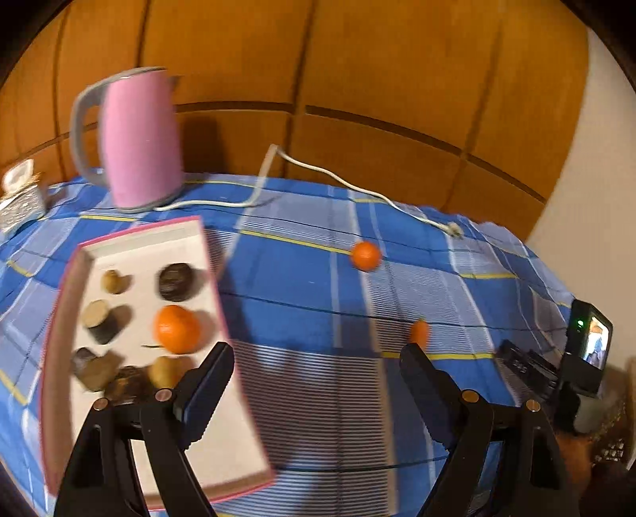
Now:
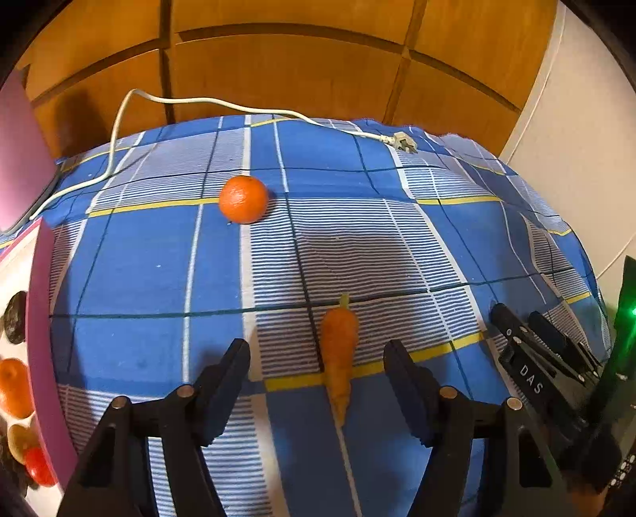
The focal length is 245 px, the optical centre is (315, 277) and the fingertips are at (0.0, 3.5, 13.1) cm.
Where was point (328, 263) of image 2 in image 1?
[411, 301]
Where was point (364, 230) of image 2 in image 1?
[429, 286]
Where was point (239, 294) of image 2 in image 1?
[365, 308]
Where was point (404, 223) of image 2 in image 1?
[451, 287]
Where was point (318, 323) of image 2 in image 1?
[407, 330]
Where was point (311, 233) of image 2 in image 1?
[401, 284]
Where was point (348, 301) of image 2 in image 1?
[424, 321]
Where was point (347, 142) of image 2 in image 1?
[418, 227]
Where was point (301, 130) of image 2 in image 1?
[389, 212]
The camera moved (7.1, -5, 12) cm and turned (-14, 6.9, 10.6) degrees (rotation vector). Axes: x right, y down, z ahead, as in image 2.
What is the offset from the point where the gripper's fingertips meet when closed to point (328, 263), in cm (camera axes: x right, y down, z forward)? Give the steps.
Same point in image 1: (411, 301)
Lens distortion: too large to triangulate
Estimated depth ~ 17.5 cm
Right of the camera = (x - centre x) * depth / focal length = (328 - 315) * 17.5 / 245 = 0.9 cm
Down from the camera = (y - centre y) * depth / focal length = (263 - 277) * 17.5 / 245 = -1.0 cm
From the fingertips = (right, down, depth) - fingertips = (0.9, -1.0, 17.5) - (0.0, 3.5, 13.1) = (0.9, -4.5, 4.4) cm
Is that point where the fingertips would close? no
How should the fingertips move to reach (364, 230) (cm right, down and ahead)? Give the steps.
Same point in image 1: (429, 286)
Lens distortion: too large to triangulate
Estimated depth ~ 20.2 cm
Right of the camera = (x - centre x) * depth / focal length = (364 - 315) * 20.2 / 245 = 4.0 cm
Down from the camera = (y - centre y) * depth / focal length = (230 - 277) * 20.2 / 245 = -3.9 cm
From the fingertips = (right, down, depth) - fingertips = (4.0, -3.9, 20.2) - (0.0, 3.5, 13.1) = (4.0, -7.4, 7.1) cm
Is that point where the fingertips would close? no
